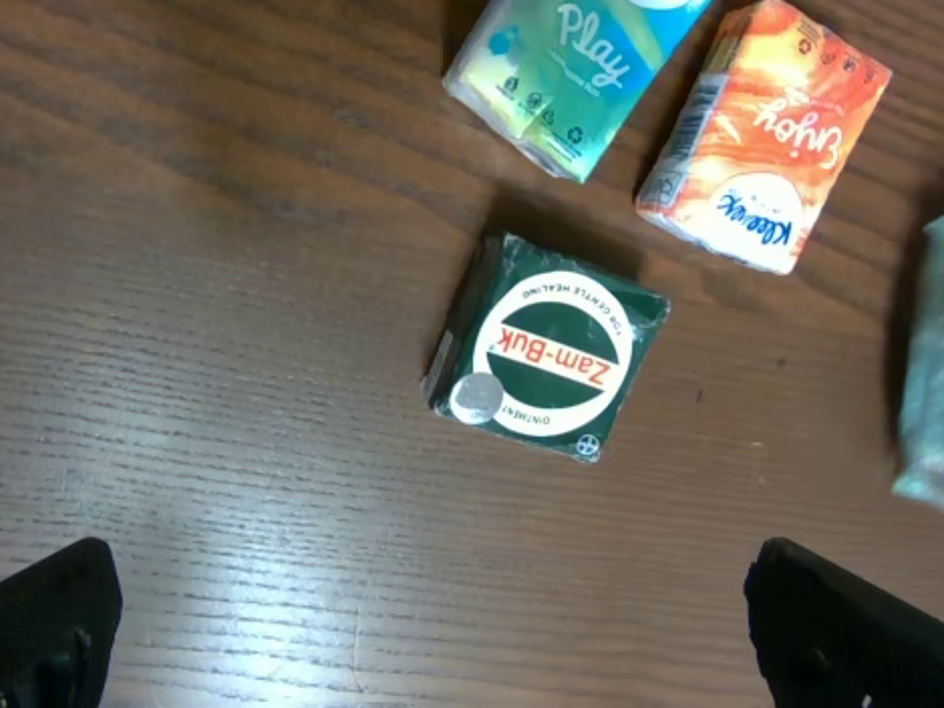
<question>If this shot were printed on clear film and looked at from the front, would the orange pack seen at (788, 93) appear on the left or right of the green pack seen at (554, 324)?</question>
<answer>right</answer>
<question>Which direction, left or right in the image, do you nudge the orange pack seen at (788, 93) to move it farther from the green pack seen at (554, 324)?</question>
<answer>right</answer>
